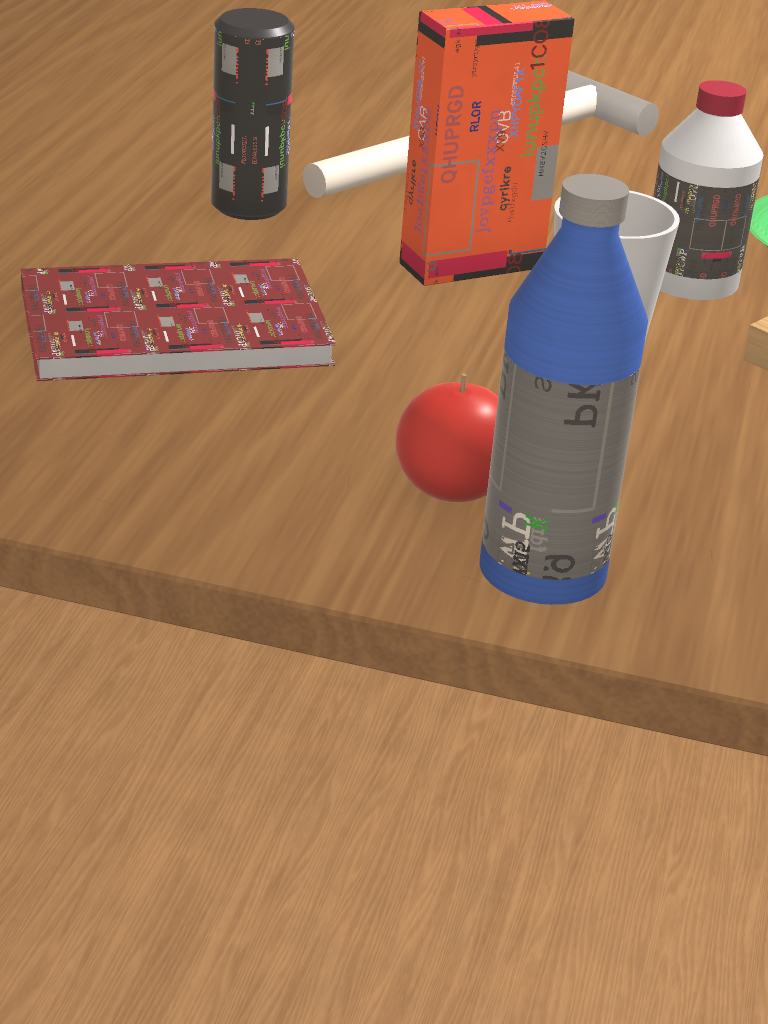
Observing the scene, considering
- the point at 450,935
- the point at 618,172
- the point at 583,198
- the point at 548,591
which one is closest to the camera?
the point at 583,198

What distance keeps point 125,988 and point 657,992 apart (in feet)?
1.513

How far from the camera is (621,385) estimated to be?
33.67 inches

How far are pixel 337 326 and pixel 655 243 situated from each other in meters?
0.211

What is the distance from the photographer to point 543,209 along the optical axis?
47.98 inches

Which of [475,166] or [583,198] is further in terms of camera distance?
[475,166]

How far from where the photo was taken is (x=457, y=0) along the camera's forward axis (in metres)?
1.735

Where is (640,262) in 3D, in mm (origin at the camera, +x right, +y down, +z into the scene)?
(147, -143, 1059)

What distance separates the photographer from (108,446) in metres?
1.011

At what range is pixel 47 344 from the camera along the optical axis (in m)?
1.074

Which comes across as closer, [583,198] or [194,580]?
[583,198]

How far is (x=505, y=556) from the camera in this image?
0.908 metres

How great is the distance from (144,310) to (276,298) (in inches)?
3.27

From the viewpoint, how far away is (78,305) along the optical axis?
111.9 cm

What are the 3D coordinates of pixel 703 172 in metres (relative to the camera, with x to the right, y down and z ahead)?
(0.202, -0.215, 1.173)

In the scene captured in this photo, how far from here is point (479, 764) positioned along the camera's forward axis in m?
1.860

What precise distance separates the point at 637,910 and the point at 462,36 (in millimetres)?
892
